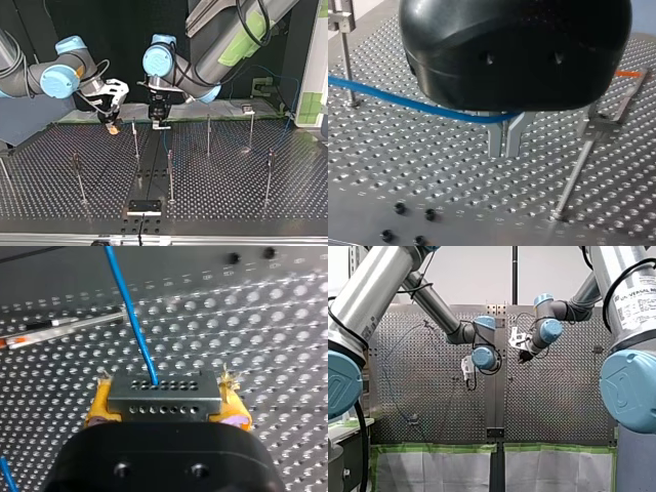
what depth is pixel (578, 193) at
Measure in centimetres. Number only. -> 35.1
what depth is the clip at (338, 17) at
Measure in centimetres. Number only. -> 34.3
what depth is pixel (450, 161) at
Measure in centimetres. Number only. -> 36.2
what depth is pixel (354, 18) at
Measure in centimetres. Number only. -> 35.2
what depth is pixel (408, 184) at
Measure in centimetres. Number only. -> 32.8
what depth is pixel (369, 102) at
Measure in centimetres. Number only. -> 43.3
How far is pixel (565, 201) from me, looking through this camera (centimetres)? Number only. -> 31.1
